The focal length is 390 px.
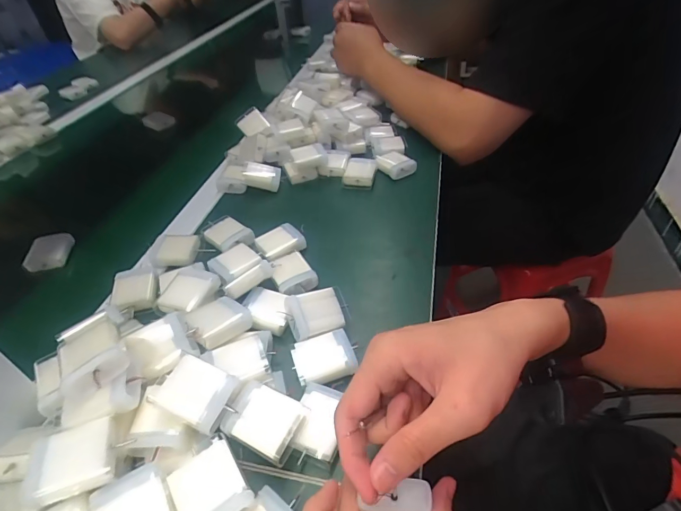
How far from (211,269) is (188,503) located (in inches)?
9.12

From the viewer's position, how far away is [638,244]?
1505mm

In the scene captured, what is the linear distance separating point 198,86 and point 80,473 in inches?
64.80

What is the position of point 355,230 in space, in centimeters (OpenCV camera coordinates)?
(1.8, -3.1, 48.3)

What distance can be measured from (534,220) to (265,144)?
21.01 inches

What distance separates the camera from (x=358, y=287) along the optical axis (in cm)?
41.0

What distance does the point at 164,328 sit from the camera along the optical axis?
12.32 inches

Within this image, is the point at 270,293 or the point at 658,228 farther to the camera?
the point at 658,228

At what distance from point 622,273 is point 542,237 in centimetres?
102.3

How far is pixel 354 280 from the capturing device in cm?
41.8

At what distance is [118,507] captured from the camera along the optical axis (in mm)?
240

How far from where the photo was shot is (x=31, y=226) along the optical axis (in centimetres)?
100.5

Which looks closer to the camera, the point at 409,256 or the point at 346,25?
the point at 409,256

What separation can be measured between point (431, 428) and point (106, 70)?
1.701 m

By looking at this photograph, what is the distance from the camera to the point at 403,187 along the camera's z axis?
553 mm

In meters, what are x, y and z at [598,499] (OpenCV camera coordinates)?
(0.214, 0.202, 0.326)

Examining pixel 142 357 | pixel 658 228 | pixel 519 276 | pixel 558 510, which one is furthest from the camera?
pixel 658 228

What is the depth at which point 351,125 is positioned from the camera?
0.622 metres

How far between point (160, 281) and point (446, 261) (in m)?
0.577

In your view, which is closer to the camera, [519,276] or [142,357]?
[142,357]

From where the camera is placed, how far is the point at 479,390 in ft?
0.701

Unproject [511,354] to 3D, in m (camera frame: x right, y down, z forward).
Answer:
(0.102, 0.060, 0.236)

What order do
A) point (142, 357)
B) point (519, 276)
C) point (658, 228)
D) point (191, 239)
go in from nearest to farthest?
point (142, 357), point (191, 239), point (519, 276), point (658, 228)
